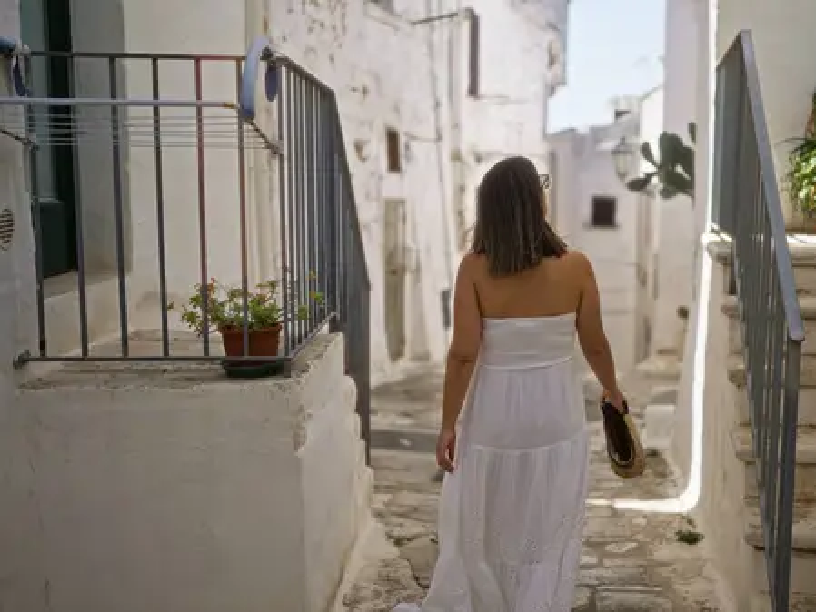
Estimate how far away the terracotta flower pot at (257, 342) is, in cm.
289.5
